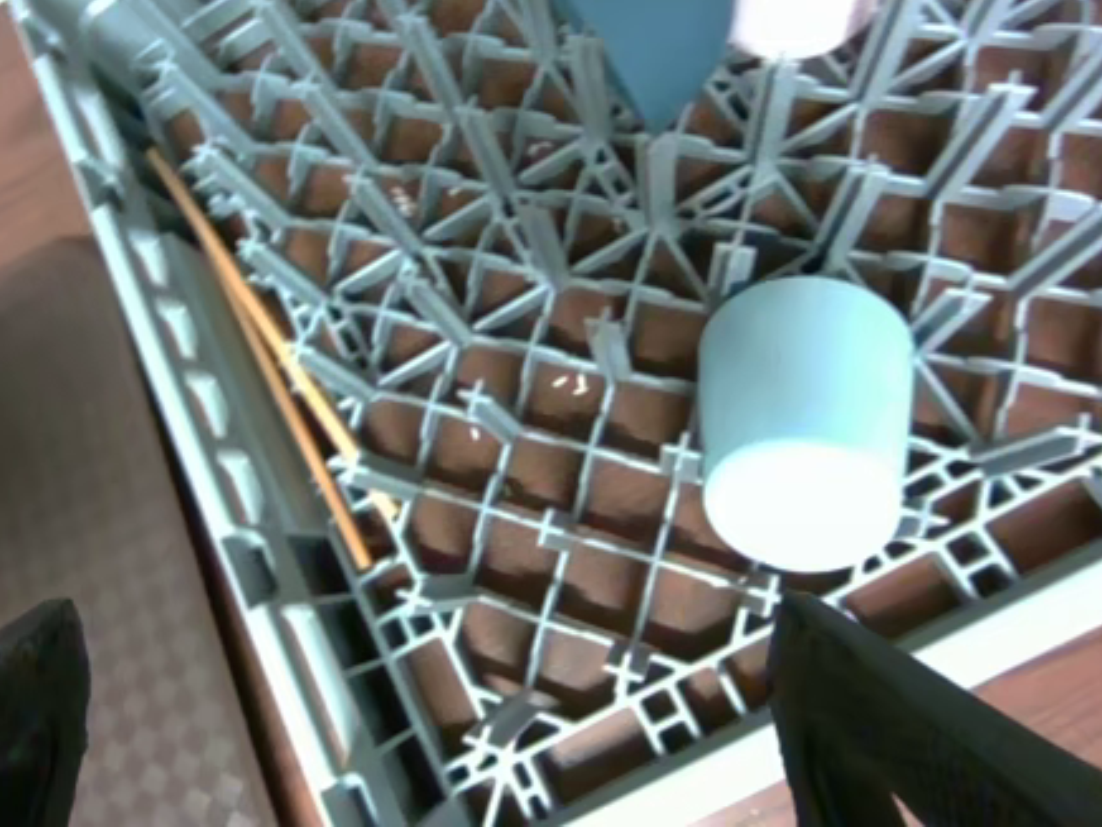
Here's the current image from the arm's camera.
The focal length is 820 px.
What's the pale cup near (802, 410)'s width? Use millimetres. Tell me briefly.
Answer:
Measured across, the pale cup near (802, 410) comes to 64 mm.
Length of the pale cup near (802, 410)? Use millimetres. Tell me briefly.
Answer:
The actual length of the pale cup near (802, 410) is close to 103 mm.
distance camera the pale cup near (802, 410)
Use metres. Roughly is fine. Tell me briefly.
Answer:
In this image, the depth of the pale cup near (802, 410) is roughly 0.25 m.
